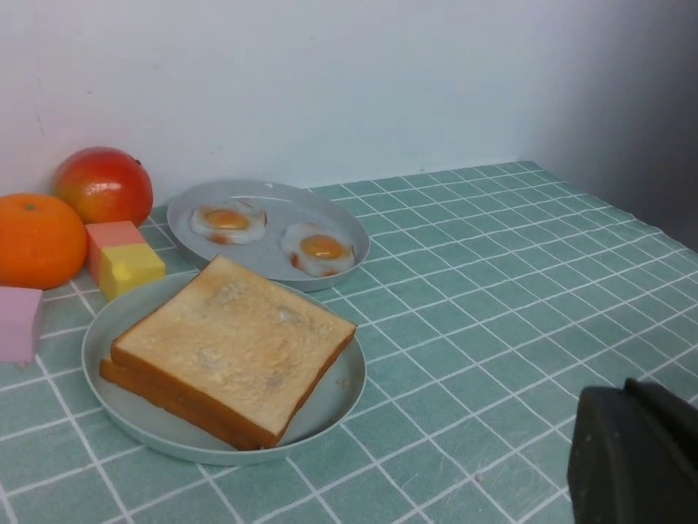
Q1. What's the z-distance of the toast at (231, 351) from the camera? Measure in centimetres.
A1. About 41.8 centimetres.

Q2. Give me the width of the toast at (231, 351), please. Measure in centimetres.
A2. Looks like 11.2 centimetres.

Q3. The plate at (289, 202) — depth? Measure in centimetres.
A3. 69.2 centimetres, roughly.

